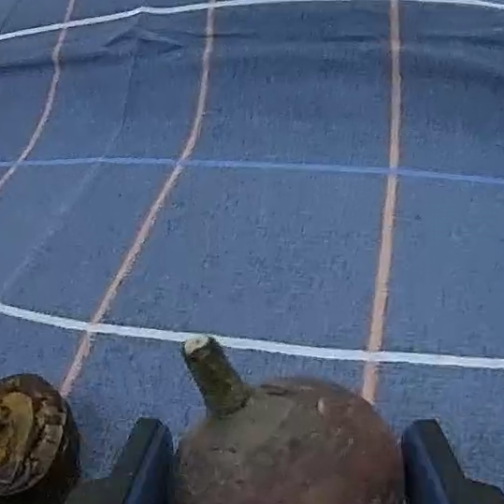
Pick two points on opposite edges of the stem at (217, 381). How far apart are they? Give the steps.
Actual size ≈ 1.6 cm
Opposite edges: (188, 339), (237, 410)
Size in the image = √((237 − 188)² + (410 − 339)²) = 86 px
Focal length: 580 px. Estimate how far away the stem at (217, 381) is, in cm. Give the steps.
Depth = focal length × actual size ÷ size in the image = 580 × 1.6 ÷ 86 = 10.8 cm
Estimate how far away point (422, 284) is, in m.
0.179
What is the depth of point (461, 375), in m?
0.154
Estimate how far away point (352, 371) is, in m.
0.160
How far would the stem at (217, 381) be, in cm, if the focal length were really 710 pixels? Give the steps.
Depth = focal length × actual size ÷ size in the image = 710 × 1.6 ÷ 86 = 13.2 cm
